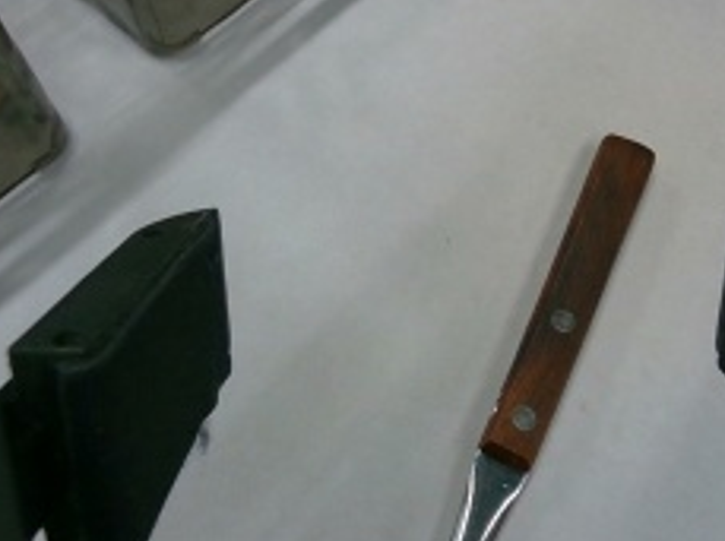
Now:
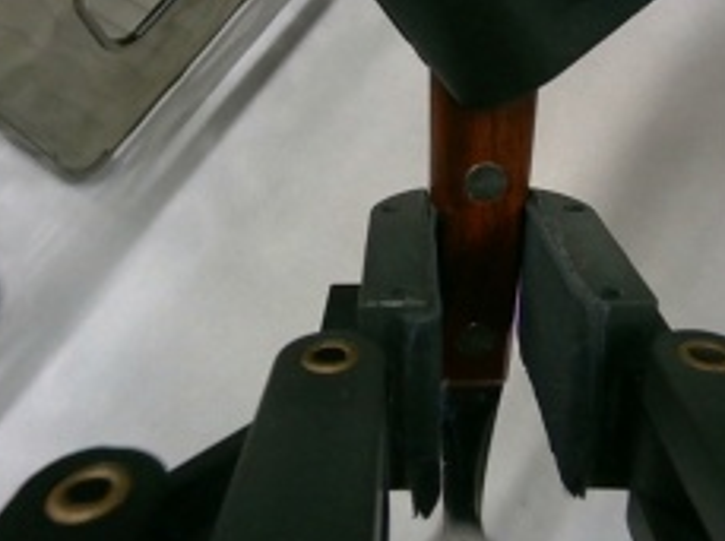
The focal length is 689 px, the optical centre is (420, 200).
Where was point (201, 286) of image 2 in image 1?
[275, 165]
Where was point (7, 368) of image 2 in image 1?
[70, 214]
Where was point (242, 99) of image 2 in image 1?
[332, 9]
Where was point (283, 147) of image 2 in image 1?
[368, 55]
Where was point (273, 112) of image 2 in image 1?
[362, 24]
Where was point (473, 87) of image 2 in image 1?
moved
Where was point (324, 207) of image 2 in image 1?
[404, 112]
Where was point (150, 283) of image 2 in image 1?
[225, 155]
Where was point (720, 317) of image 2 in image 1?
out of view
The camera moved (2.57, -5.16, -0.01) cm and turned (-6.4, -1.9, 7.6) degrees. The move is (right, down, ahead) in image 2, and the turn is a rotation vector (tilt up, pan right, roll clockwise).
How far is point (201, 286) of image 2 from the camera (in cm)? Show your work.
In image 1: (275, 165)
Lens distortion: small
Without the rotation = (275, 165) rotated by (6.4, 1.9, -7.6) degrees = (289, 106)
Parallax in y = 106 − 286 = -180 px
Pixels from centre = 106 − 200 = -94 px
Depth = (focal length × move down − pixels from centre × move ahead) ÷ parallax = (689 × (-5.16) − (-94) × (-0.01)) ÷ (-180) = (-3555.24 − 0.94) ÷ (-180) = -3556.18 ÷ (-180) = 19.8 cm
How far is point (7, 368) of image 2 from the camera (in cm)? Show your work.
In image 1: (70, 214)
Lens distortion: small
Without the rotation = (70, 214) rotated by (6.4, 1.9, -7.6) degrees = (98, 182)
Parallax in y = 182 − 368 = -186 px
Pixels from centre = 182 − 200 = -18 px
Depth = (focal length × move down − pixels from centre × move ahead) ÷ parallax = (689 × (-5.16) − (-18) × (-0.01)) ÷ (-186) = (-3555.24 − 0.18) ÷ (-186) = -3555.42 ÷ (-186) = 19.1 cm
